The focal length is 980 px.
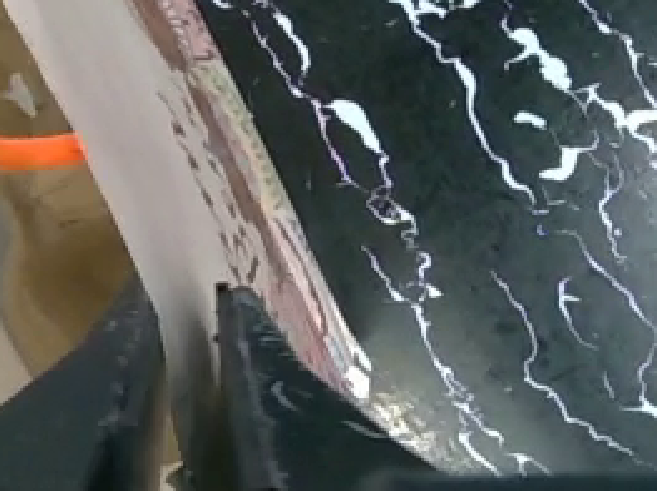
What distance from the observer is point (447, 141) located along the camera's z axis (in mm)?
376

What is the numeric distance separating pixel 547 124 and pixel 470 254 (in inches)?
2.21

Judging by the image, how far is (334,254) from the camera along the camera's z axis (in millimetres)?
385

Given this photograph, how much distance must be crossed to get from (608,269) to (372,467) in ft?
1.004

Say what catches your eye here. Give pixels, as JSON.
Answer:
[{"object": "bag", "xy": [121, 33]}]

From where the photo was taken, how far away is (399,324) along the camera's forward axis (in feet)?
1.257

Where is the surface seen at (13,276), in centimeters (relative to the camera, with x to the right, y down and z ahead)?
(-11.8, 1.2, 35.9)

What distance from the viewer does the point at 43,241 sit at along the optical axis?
0.361 m

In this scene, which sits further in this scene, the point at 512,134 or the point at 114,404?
the point at 512,134

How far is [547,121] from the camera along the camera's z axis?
37.0cm

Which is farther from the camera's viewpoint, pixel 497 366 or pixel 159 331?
pixel 497 366

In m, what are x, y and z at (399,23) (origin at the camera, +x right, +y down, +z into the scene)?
(0.027, -0.085, 0.375)

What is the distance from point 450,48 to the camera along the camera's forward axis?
37.3 centimetres

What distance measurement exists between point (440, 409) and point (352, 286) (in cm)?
5.7

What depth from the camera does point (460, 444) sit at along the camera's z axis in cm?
38.3

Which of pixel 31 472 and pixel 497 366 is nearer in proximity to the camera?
pixel 31 472

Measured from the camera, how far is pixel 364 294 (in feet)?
1.260

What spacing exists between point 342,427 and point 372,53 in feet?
0.989
